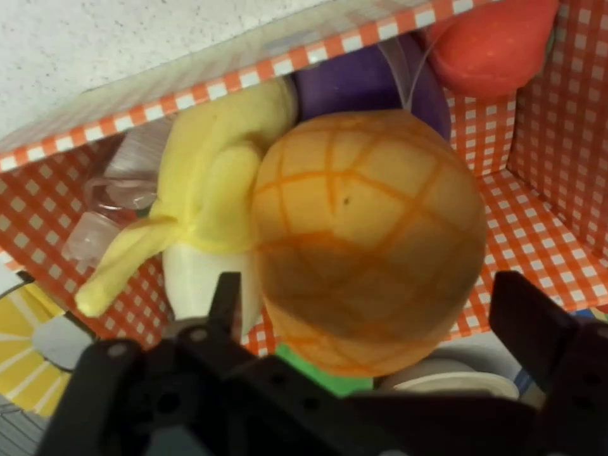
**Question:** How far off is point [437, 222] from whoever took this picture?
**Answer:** 5.4 inches.

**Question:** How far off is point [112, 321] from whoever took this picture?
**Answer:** 8.9 inches.

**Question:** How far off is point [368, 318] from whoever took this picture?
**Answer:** 5.6 inches.

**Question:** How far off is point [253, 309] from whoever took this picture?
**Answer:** 7.9 inches.

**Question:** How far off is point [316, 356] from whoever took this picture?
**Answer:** 6.3 inches.

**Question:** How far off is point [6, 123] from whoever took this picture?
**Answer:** 9.3 inches.

